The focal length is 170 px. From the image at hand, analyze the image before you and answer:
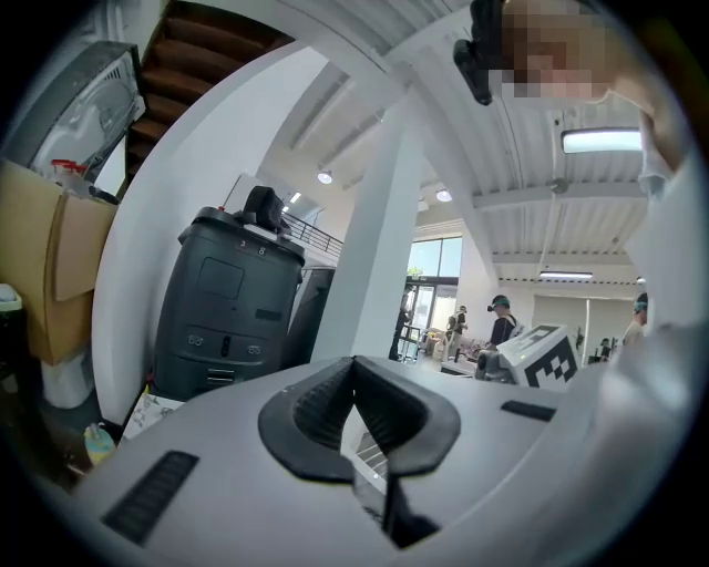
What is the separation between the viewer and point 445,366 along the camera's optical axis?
58.60 inches

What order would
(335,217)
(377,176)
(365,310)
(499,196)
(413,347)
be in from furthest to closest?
(335,217)
(413,347)
(499,196)
(377,176)
(365,310)

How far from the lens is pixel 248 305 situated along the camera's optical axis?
1.903ft

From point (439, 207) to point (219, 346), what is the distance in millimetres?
6740

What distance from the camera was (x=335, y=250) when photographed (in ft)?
21.291

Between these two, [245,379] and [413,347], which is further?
[413,347]

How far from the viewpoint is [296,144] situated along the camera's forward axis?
4253mm

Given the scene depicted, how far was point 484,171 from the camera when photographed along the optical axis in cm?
138.1

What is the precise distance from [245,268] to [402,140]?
938 mm

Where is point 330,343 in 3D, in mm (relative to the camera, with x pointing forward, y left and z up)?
(598, 78, -250)

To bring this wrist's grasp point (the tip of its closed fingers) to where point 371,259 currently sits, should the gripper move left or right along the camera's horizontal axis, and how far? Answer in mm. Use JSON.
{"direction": "right", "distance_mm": 62}

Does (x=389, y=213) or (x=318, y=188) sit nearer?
(x=389, y=213)

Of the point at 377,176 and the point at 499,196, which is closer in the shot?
the point at 377,176

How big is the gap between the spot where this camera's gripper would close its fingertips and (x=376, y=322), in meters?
0.476

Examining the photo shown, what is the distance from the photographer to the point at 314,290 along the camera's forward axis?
40.42 inches

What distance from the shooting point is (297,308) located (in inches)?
43.50

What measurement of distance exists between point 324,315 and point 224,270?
1.402 ft

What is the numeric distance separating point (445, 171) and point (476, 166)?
1.593 ft

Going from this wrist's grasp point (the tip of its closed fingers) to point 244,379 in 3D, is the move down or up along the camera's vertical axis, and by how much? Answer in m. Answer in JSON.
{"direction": "down", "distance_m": 0.364}

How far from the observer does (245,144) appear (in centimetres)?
101.8

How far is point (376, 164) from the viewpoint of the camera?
2.478 ft

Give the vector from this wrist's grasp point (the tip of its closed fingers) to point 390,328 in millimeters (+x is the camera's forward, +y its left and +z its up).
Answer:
(510, -143, -144)

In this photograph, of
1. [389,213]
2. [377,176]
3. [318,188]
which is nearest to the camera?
[389,213]

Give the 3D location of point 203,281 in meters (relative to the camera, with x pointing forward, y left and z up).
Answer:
(0.474, 0.521, -0.016)

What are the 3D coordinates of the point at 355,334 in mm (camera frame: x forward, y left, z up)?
(518, -11, -185)

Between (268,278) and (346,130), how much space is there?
5053 millimetres

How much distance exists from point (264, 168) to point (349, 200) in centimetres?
333.3
